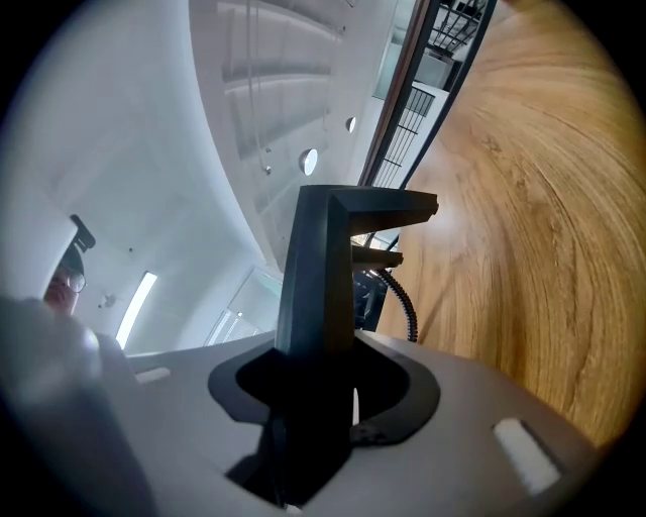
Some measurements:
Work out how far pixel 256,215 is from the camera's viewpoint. 2.0 m
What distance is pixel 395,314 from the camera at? 0.3 m
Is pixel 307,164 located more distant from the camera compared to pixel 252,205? yes
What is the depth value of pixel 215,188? 1.5 m
